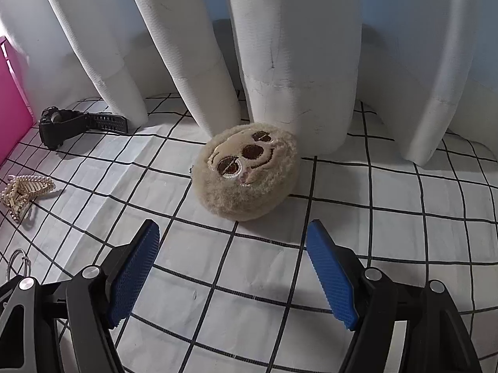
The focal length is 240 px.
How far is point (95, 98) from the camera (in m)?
0.352
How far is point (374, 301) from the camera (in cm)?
5.4
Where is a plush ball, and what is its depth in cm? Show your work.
Pixel: (245, 170)
Edge pixels: (193, 183), (299, 161)
Size in pixels = sqrt((299 - 193)^2 + (183 - 161)^2) = 108 px
Physical size: about 7.0 cm
Distance from the camera = focal length * physical size / size in pixels = 240 * 7.0 / 108 = 15.6 cm
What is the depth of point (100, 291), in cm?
6.4
